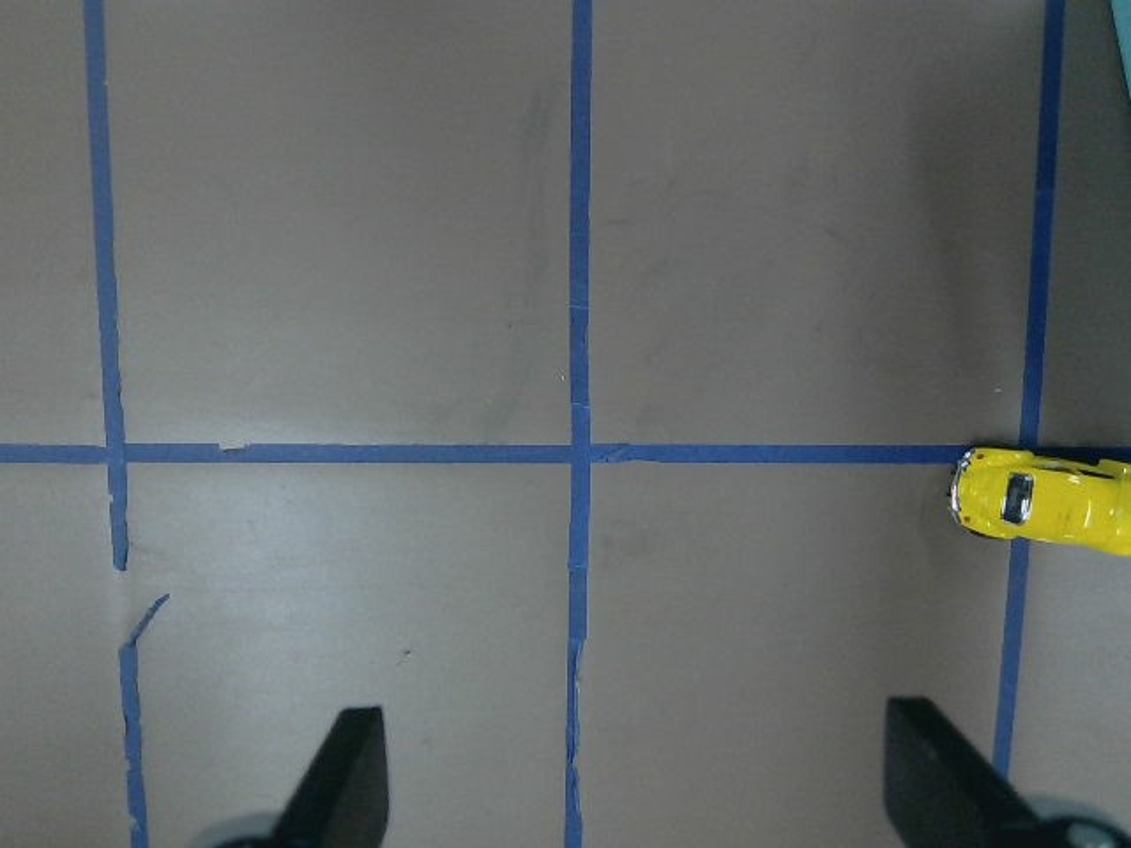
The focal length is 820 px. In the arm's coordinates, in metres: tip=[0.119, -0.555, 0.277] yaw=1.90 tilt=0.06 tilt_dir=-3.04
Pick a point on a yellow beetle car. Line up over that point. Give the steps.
Yellow beetle car: pixel (1008, 493)
Where the gripper would land: (589, 507)
Offset right in the image ≈ 0.214 m
Offset up in the image ≈ 0.006 m
Image right, in the arm's axes = (cos(yaw), sin(yaw)) = (cos(1.90), sin(1.90)) = (-0.323, 0.946)
Image up, in the arm's axes = (-sin(yaw), cos(yaw)) = (-0.946, -0.323)
Move = offset right × image right + offset up × image up = 0.214 × (-0.323, 0.946) + 0.006 × (-0.946, -0.323) = (-0.075, 0.201) m
Goal = tip + move = (0.119, -0.555) + (-0.075, 0.201) = (0.044, -0.354) m
Length of the move = √((-0.075)² + 0.201²) = 0.215 m
Already lined up (within 0.02 m)? 0.215 ≥ 0.02, so no
